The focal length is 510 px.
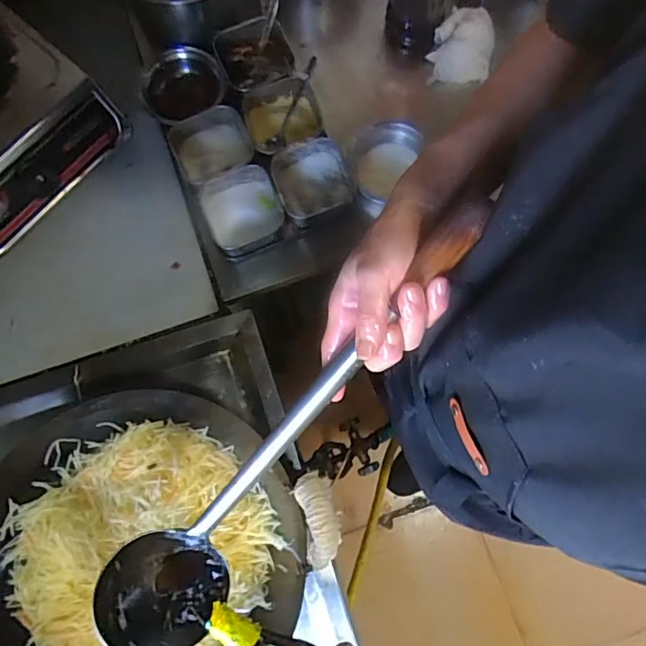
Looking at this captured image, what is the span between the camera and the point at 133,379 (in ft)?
2.433

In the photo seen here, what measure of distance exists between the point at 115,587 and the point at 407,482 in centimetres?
111.4

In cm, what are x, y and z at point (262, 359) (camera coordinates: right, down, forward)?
(-8.5, 5.1, 73.5)

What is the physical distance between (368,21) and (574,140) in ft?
2.366

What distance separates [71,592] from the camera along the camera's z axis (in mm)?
633

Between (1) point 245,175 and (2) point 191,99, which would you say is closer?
(1) point 245,175

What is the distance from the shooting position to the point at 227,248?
73.1 cm

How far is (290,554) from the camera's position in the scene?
620 mm

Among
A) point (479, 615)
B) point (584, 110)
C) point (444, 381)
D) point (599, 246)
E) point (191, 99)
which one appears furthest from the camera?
point (479, 615)

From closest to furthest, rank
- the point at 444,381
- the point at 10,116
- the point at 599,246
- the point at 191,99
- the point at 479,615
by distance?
1. the point at 599,246
2. the point at 444,381
3. the point at 10,116
4. the point at 191,99
5. the point at 479,615

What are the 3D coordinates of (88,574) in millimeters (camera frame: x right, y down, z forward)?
(-286, 309, 640)

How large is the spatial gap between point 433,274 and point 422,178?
83 millimetres

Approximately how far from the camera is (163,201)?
0.811 meters

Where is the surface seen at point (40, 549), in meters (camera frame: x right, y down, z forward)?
(-0.345, 0.278, 0.642)

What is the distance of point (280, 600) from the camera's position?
61.1cm

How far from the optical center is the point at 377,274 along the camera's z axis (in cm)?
38.5

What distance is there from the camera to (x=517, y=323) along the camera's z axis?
1.071 feet

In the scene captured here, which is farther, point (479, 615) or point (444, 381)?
point (479, 615)

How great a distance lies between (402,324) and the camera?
0.392m

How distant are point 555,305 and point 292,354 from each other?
4.160ft

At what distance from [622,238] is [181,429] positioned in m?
0.570

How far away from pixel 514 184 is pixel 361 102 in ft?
1.991

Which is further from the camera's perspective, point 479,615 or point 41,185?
point 479,615
